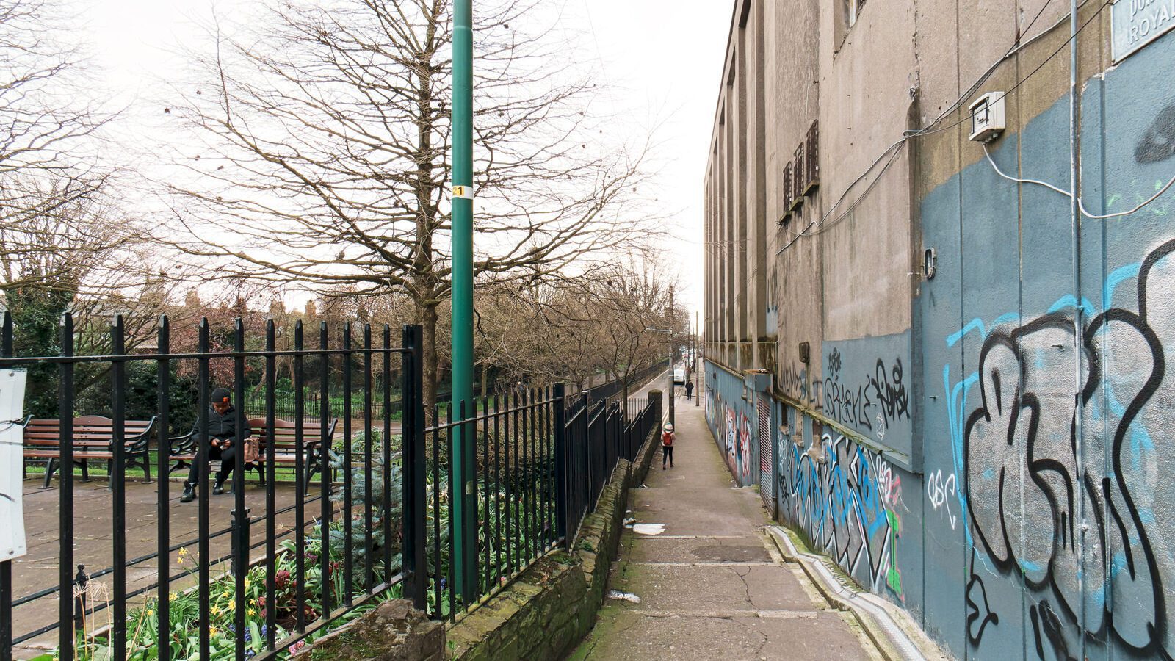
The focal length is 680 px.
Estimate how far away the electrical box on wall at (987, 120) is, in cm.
367.6
